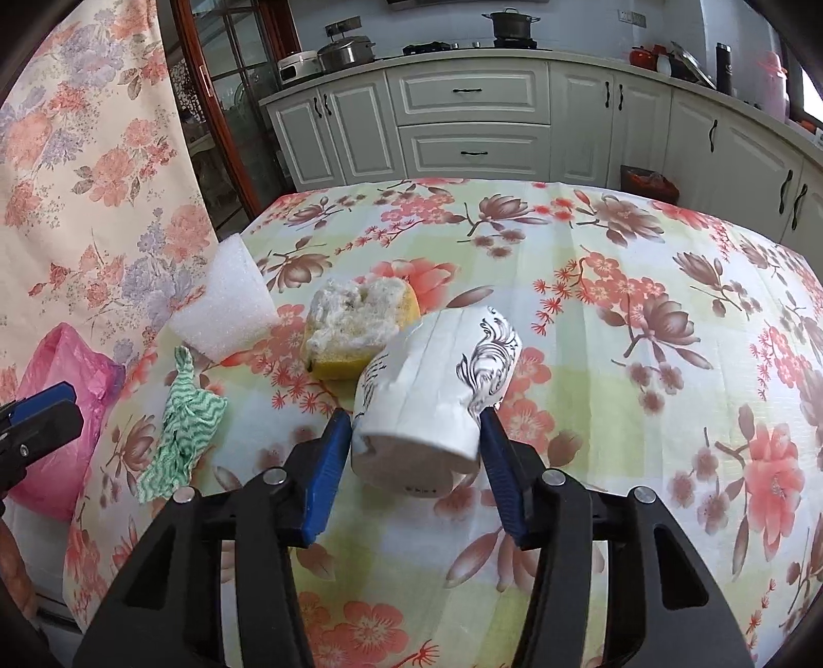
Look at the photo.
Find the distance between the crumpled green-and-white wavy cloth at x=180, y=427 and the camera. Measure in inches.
5.5in
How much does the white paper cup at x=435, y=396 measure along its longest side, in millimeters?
81mm
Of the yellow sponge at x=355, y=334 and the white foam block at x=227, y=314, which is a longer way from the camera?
The white foam block
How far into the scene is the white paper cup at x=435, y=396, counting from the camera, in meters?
0.106m
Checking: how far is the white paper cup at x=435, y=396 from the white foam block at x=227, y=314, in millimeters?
160mm
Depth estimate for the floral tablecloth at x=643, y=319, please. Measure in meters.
0.164m
